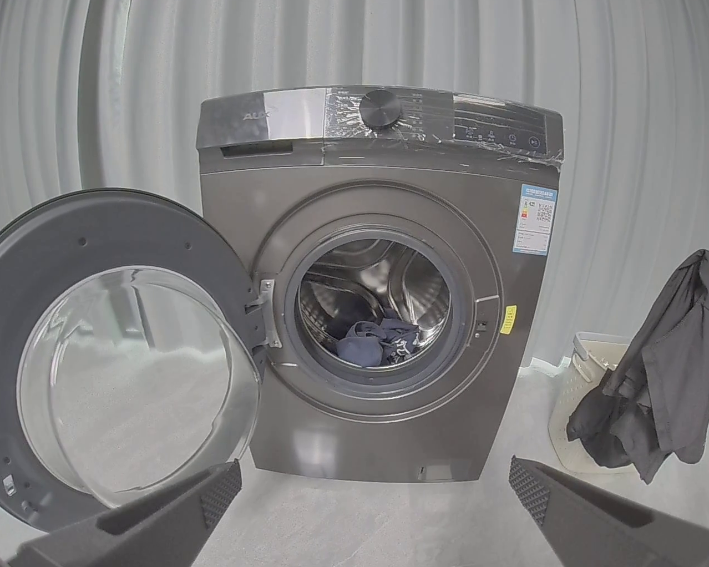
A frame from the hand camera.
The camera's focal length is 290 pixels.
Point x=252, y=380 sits 36 cm from the camera.
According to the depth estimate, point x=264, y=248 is 49 cm from the camera.
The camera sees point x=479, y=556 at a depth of 42 cm.
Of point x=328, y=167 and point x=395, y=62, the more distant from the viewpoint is point x=395, y=62.
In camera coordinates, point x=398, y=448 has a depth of 58 cm.
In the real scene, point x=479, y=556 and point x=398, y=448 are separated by 32 cm, point to point.
